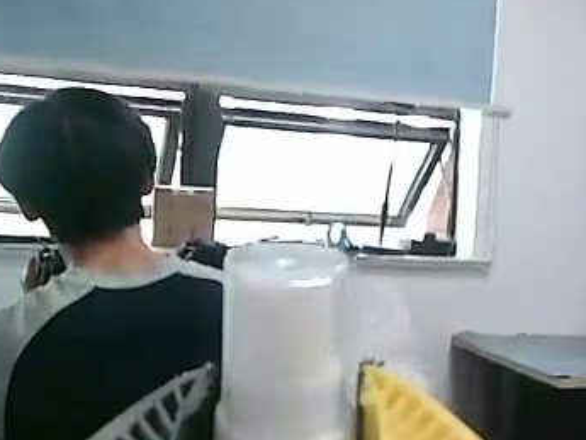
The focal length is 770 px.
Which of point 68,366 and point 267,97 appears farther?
point 267,97

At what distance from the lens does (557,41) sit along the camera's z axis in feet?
8.418

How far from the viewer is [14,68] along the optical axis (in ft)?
6.755

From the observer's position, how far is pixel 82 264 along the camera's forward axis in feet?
3.105

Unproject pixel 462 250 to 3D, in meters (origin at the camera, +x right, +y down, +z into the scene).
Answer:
(0.560, 0.101, 2.517)

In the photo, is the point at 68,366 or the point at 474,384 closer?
the point at 68,366

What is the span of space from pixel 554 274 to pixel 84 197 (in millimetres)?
2053

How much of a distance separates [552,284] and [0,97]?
1833 mm

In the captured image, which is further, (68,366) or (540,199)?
(540,199)

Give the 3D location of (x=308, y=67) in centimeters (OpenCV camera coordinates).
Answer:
(4.6, -45.5, 228.3)

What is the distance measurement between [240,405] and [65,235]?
86.9 cm

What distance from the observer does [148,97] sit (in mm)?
2173

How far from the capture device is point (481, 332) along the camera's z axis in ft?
8.307

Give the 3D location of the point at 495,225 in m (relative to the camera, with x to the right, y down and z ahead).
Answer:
(0.669, 0.017, 2.528)

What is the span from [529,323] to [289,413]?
261.0 cm

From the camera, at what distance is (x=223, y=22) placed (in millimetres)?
2202

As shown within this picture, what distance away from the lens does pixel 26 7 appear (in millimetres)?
2055

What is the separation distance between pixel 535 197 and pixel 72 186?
199.1 cm

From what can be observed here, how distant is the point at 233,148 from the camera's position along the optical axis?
2.324m

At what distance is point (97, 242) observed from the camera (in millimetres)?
940

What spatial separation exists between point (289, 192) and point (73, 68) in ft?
2.390
